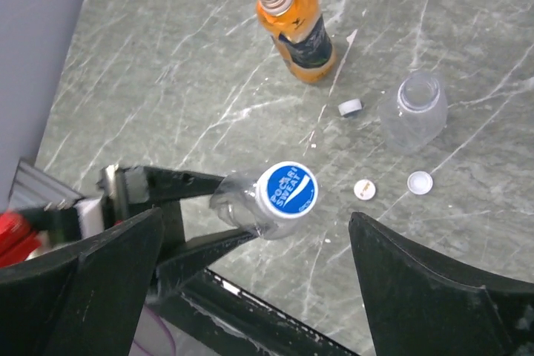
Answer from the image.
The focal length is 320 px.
In image terms, the vertical direction the bottle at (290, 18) must move to reach the blue-topped cap at (285, 183) is down.
the depth move for the bottle to reach the blue-topped cap at (285, 183), relative to the camera, is closer
